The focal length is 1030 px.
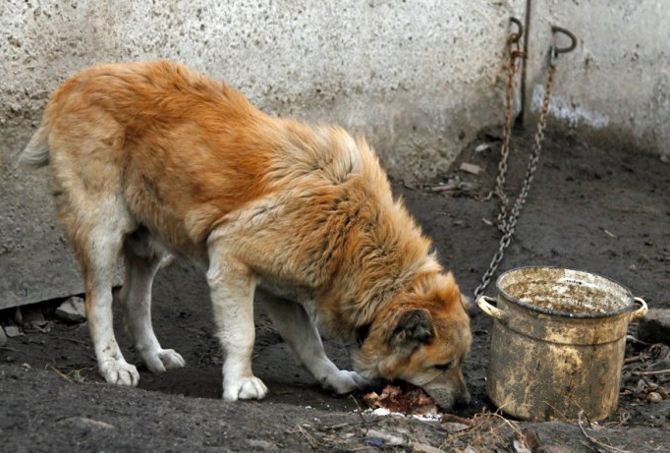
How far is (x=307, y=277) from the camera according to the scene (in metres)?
5.73

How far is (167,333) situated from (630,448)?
3.47m

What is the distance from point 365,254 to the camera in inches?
225

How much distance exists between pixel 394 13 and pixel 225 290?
387 centimetres

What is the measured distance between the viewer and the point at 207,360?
696 cm

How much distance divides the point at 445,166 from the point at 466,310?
12.3ft

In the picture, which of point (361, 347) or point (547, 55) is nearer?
point (361, 347)

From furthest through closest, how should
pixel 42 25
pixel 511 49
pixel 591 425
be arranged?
pixel 511 49 → pixel 42 25 → pixel 591 425

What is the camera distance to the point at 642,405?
5918mm

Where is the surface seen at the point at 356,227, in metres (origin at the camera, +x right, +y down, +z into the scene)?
(0.12, 0.01, 5.70)

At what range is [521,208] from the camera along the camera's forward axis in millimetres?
8834

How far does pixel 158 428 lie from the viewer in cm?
455

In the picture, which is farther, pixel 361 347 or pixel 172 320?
pixel 172 320

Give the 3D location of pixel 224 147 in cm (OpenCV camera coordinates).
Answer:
(-63, -45, 592)

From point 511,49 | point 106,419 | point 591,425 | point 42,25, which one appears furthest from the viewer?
point 511,49

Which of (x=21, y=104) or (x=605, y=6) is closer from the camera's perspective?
(x=21, y=104)

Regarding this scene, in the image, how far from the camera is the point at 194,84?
6151 mm

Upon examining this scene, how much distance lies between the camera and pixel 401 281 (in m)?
5.73

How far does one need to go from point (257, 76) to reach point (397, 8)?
1580 millimetres

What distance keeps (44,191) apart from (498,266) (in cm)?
340

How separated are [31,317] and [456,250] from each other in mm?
3273

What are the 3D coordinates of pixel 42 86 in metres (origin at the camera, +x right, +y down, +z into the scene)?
(-1.96, -0.94, 6.93)

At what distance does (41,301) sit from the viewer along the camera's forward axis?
733 cm
